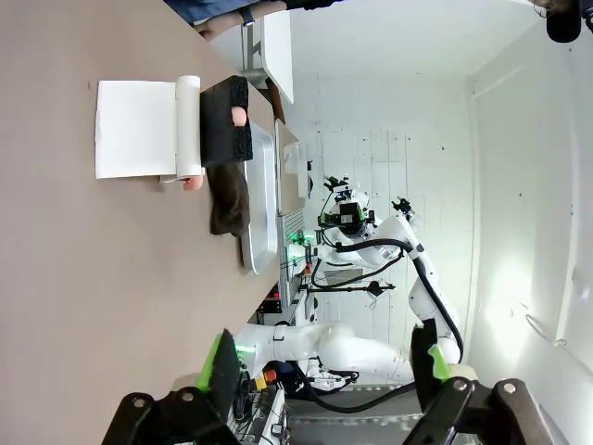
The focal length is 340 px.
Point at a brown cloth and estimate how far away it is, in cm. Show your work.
Position in the image: (229, 218)
Edges: (213, 201), (249, 198)
Span in the image = √((249 - 213)² + (201 - 198)²) = 36 px
Actual span ≈ 6.9 cm
Depth = focal length × actual span / span in the image = 340 × 6.9 / 36 = 65.2 cm
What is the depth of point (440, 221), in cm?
360.2
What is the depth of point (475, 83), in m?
3.129
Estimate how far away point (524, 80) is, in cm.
211.4
